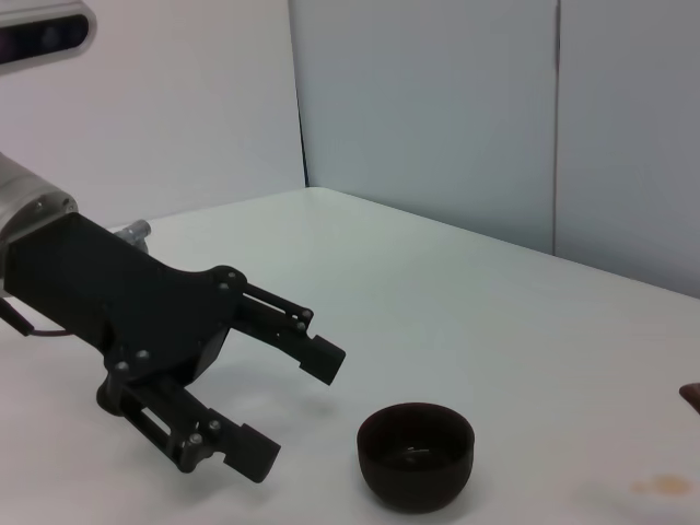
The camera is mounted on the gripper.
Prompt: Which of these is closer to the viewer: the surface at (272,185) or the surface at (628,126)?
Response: The surface at (628,126)

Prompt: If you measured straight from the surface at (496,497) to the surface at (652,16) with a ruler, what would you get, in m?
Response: Approximately 0.356 m

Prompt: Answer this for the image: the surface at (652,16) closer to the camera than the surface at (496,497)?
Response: No

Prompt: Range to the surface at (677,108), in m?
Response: Approximately 0.471 m

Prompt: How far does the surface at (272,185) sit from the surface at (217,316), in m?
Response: Approximately 0.593 m

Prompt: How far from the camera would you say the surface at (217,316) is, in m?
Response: Approximately 0.287 m

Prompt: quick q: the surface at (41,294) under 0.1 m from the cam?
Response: No

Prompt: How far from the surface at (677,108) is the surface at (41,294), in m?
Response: Approximately 0.424 m

